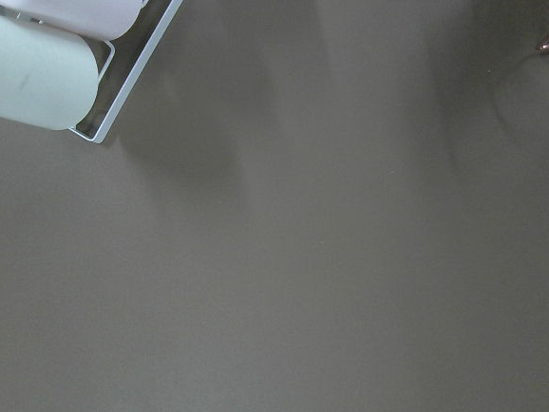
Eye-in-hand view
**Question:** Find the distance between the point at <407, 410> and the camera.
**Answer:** 37.6 cm

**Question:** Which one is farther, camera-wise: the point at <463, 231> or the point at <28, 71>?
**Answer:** The point at <463, 231>

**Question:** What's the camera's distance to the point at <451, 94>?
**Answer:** 37.6 cm

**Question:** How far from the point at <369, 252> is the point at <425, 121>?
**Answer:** 12.4 cm

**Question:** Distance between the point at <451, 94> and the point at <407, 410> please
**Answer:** 27.3 cm

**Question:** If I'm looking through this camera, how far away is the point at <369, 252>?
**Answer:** 38.3 cm

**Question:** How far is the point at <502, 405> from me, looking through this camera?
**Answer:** 36.5 cm

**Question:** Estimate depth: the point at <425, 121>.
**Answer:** 37.8 cm

